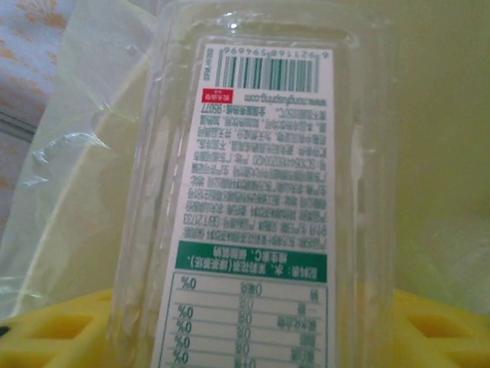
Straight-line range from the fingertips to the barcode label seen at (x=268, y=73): 7 centimetres.
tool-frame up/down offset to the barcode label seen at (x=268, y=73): Up by 6 centimetres.
